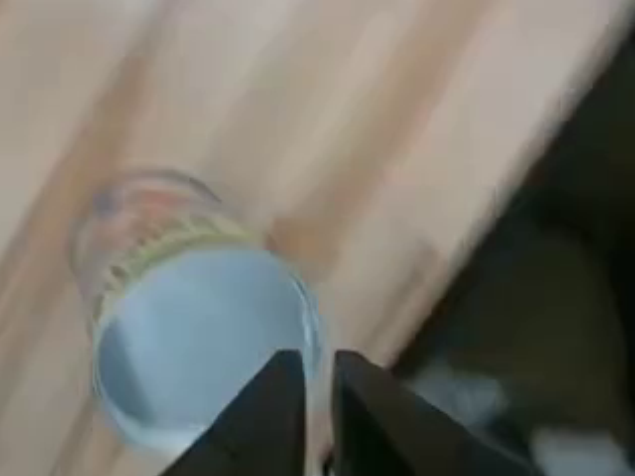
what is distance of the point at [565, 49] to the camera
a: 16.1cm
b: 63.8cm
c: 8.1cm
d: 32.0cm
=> d: 32.0cm
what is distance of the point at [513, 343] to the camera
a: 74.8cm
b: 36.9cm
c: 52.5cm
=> b: 36.9cm
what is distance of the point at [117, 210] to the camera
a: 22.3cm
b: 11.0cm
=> a: 22.3cm
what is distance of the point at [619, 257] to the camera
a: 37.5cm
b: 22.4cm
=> a: 37.5cm
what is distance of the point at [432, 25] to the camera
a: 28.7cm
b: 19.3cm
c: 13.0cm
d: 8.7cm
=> a: 28.7cm
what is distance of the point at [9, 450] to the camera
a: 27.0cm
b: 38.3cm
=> a: 27.0cm
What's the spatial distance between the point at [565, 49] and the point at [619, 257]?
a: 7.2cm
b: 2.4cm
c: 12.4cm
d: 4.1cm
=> c: 12.4cm
